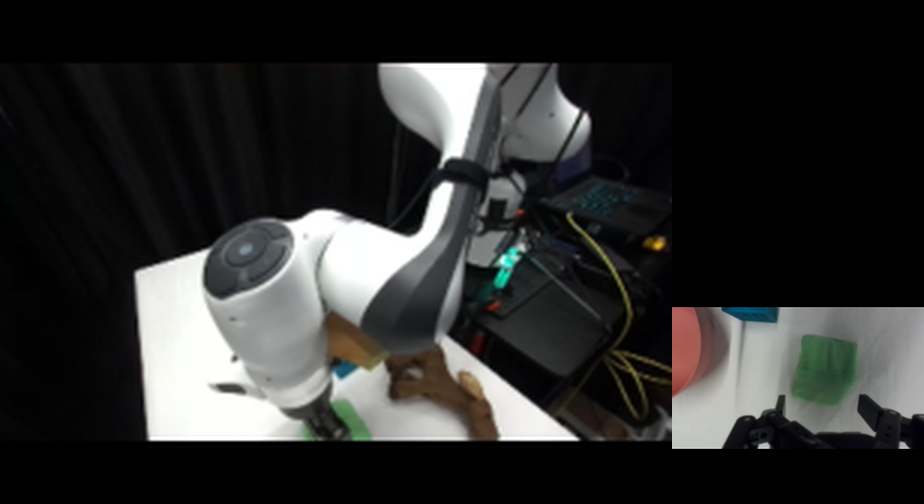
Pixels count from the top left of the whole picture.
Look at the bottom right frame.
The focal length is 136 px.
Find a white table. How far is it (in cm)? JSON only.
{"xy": [897, 348], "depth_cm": 20.4}
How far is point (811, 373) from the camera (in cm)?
17.2
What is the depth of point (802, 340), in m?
0.201
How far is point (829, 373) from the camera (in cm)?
17.0
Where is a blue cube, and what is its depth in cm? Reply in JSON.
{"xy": [751, 314], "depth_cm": 16.7}
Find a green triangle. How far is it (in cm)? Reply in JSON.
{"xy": [825, 370], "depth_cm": 17.0}
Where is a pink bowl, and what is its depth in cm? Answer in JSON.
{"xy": [685, 348], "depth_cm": 22.0}
